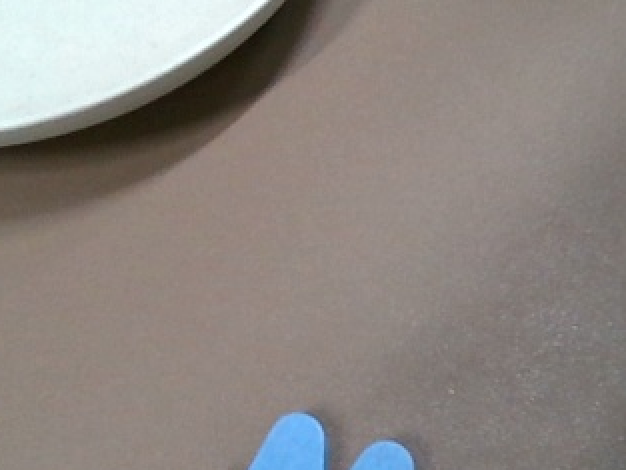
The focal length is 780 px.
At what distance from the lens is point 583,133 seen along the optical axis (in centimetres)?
19.6

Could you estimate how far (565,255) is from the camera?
181 mm

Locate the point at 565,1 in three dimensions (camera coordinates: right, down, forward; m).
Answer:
(0.071, -0.066, 0.217)

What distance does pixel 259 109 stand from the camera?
0.687 feet

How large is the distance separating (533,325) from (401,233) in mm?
38

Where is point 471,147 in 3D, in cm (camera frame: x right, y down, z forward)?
(4.1, -2.2, 19.7)

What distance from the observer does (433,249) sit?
0.607 feet

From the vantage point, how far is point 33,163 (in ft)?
0.68

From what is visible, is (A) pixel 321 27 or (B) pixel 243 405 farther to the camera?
(A) pixel 321 27

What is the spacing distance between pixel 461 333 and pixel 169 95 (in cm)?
10.3

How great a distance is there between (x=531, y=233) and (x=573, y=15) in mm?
71

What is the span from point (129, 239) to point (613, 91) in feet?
0.43

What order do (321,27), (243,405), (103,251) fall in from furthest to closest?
1. (321,27)
2. (103,251)
3. (243,405)

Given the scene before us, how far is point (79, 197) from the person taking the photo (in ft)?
0.66

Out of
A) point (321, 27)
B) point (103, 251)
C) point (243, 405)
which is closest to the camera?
point (243, 405)

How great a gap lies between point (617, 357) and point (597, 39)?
91 mm

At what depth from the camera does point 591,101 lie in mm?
200

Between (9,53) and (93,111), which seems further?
(9,53)

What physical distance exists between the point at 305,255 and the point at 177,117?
0.180 feet

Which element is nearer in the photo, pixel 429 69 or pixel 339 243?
pixel 339 243

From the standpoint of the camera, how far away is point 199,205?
198mm

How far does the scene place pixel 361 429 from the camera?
0.17 m

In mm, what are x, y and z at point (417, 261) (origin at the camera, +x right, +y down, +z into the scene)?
(25, 6, 184)
